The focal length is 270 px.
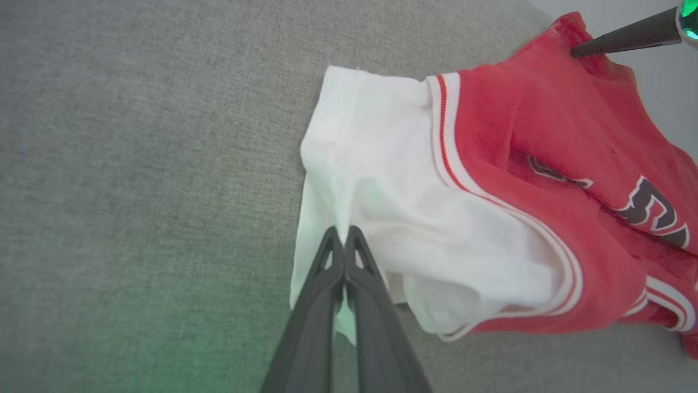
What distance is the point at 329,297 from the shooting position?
0.067 metres

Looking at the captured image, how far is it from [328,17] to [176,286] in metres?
0.146

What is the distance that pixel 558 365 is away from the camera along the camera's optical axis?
0.440ft

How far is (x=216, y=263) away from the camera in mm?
95

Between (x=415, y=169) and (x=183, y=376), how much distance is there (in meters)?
0.116

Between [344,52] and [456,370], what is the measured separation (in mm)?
162

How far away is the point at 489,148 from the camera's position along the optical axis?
131 millimetres

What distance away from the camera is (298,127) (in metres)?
0.118

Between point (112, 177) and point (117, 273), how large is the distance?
0.033 meters

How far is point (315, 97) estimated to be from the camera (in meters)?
0.125

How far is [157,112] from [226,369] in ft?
0.319

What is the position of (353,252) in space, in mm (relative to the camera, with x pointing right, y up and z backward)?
(1, -20, -82)

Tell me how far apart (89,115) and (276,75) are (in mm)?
73

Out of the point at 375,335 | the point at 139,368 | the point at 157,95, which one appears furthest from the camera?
the point at 157,95

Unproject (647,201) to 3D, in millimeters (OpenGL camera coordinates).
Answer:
(201, -9, -170)

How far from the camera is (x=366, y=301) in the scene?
6.7 centimetres

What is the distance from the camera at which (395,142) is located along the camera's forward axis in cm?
12.3

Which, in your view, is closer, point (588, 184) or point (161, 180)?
point (161, 180)

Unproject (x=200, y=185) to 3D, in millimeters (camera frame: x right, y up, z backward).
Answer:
(-56, 1, -99)

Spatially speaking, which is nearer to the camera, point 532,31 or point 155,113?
point 155,113

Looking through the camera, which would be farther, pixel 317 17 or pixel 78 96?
pixel 317 17

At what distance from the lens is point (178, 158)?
9.9 cm

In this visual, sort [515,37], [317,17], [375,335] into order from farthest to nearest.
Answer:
[515,37] → [317,17] → [375,335]
